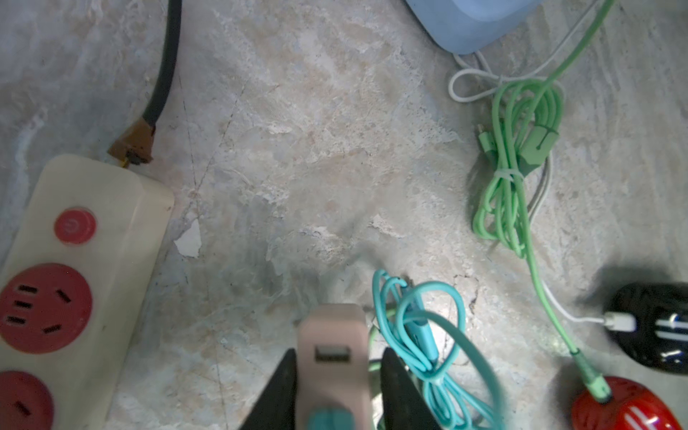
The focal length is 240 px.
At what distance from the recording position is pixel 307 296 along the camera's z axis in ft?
0.49

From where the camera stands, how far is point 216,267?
0.14m

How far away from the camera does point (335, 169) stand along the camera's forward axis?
16.0cm

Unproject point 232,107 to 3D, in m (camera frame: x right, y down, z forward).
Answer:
(-0.069, -0.067, 0.155)

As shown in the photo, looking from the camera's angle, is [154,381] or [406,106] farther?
[406,106]

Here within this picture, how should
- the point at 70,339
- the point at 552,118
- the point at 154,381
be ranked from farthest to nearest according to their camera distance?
1. the point at 552,118
2. the point at 154,381
3. the point at 70,339

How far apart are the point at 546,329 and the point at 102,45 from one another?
1.115 feet

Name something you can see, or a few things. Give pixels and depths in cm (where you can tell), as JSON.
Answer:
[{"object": "white cord", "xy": [589, 320]}, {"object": "pink adapter", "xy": [331, 331], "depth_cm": 7.7}, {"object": "cream power strip", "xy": [74, 260], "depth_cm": 11.1}, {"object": "teal cord", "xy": [417, 335]}, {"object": "green cord", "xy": [536, 282]}, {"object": "black cable", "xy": [163, 66]}]

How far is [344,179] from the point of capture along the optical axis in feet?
0.52

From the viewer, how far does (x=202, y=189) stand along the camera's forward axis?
0.15 m

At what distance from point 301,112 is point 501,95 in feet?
0.47

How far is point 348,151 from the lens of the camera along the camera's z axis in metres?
0.16

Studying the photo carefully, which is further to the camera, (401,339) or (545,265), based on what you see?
(545,265)

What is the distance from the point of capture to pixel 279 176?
0.15m

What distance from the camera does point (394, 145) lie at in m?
0.17

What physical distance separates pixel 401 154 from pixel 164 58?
0.530 feet

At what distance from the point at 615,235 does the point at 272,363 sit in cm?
26.1

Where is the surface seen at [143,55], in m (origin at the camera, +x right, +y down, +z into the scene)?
(-0.124, -0.097, 0.152)
